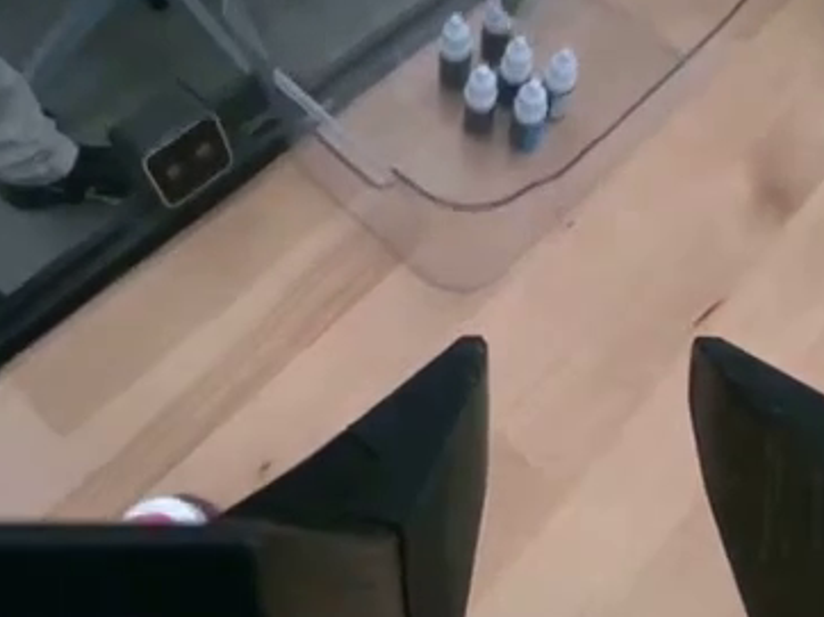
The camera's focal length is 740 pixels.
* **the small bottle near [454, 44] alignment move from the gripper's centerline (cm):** left 4; up 2
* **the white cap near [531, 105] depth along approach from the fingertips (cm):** 31
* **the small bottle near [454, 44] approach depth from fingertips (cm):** 33
